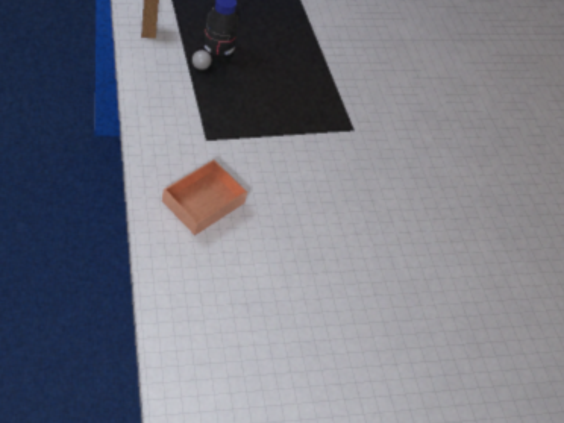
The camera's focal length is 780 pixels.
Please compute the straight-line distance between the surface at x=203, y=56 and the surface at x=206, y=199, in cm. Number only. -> 25
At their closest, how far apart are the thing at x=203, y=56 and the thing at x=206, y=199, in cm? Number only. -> 19
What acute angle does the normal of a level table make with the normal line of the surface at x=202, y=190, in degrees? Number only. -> 1
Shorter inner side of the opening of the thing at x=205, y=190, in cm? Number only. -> 6
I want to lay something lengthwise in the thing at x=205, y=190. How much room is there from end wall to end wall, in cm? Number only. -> 8
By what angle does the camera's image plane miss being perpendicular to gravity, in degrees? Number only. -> 38
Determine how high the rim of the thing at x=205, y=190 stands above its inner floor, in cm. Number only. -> 2
